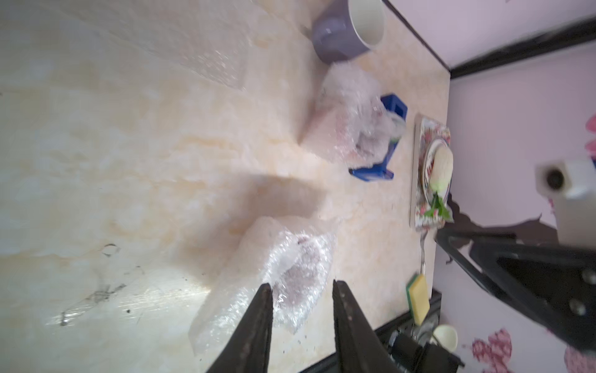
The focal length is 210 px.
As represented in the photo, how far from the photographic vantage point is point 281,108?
1.035 ft

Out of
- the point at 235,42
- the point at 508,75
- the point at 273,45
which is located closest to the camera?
the point at 235,42

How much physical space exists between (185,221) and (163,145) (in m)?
0.085

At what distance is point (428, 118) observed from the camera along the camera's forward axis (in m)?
0.583

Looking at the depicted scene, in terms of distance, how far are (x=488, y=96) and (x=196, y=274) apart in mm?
892

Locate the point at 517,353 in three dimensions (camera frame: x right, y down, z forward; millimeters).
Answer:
(602, 445, 573)

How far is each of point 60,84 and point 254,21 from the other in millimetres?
220

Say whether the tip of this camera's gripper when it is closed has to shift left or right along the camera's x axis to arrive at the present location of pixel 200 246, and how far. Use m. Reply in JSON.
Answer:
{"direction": "left", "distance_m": 0.122}

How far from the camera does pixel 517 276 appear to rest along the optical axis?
15.6 cm

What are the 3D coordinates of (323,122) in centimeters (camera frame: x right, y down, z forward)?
(3.3, -7.6, 28.8)

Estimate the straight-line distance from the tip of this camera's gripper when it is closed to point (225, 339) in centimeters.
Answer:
15.6

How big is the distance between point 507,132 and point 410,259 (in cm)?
45.6

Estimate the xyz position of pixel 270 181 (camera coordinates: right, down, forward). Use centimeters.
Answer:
(-4.3, 0.0, 31.0)

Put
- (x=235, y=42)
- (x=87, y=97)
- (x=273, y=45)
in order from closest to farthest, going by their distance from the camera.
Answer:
1. (x=87, y=97)
2. (x=235, y=42)
3. (x=273, y=45)

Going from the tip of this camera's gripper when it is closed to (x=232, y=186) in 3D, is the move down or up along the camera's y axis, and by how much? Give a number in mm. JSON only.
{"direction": "up", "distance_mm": 44}

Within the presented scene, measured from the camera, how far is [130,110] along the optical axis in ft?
0.698

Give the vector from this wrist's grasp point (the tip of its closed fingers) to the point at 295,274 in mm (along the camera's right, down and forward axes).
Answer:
(-5, 50, 145)

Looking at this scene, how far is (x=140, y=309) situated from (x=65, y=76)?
0.736 feet

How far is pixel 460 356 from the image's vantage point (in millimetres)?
674

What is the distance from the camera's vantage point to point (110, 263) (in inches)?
8.24

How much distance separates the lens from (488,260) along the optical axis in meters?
0.162

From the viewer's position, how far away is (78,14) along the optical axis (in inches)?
7.41

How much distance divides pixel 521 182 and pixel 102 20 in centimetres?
91.4

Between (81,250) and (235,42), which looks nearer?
(81,250)

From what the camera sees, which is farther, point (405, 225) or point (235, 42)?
point (405, 225)

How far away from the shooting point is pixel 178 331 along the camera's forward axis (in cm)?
24.7

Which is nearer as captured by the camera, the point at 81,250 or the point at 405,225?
the point at 81,250
